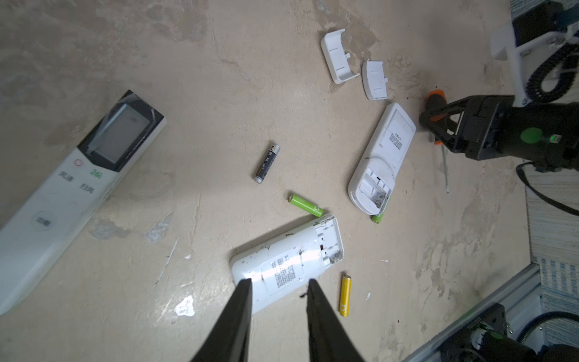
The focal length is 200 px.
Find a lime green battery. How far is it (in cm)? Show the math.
Position in the image: (296, 200)
Opposite edges: (288, 196), (322, 213)
Size in the image = sqrt((322 - 288)**2 + (213 - 196)**2) = 38 px
Real size ~ 4.4 cm
Depth = focal length * real size / size in the image = 200 * 4.4 / 38 = 23.2 cm
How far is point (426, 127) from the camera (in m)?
0.31
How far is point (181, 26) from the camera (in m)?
0.19
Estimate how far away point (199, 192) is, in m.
0.19
